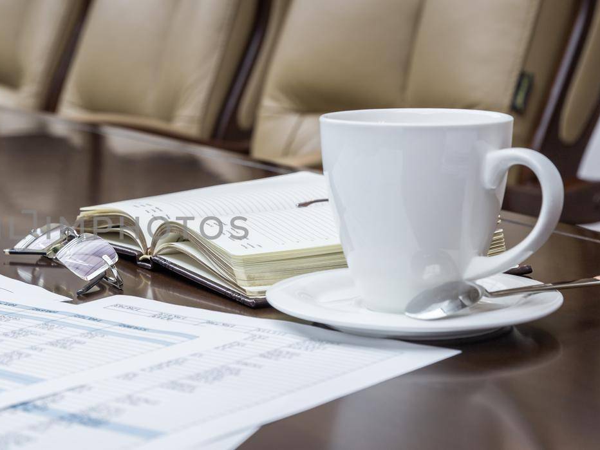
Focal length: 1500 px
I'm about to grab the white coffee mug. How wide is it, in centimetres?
11.6
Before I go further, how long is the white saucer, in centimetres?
14.9
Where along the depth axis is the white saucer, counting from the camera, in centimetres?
75.5
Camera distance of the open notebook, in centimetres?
88.2
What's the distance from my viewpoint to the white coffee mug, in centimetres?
74.9
